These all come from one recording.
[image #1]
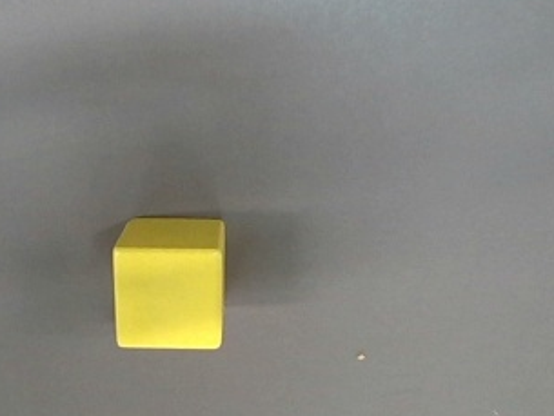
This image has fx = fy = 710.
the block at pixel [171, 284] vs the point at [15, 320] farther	The point at [15, 320].
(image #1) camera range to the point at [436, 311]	380 millimetres.
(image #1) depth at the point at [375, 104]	348 millimetres.
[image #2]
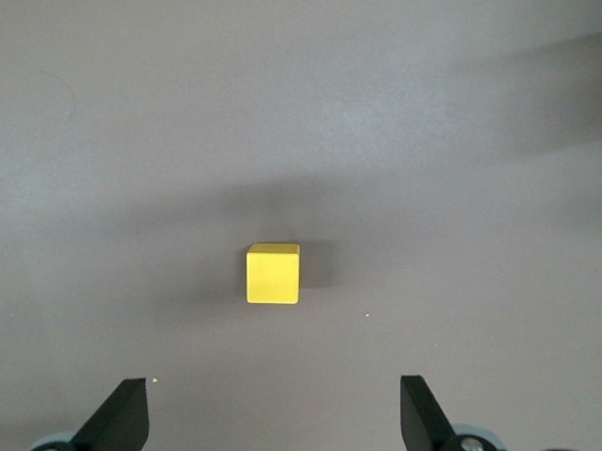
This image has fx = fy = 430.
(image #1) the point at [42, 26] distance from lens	331 millimetres.
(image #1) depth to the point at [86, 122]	345 millimetres.
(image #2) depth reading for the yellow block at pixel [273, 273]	410 millimetres.
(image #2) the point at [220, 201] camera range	450 millimetres.
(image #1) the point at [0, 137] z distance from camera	345 millimetres.
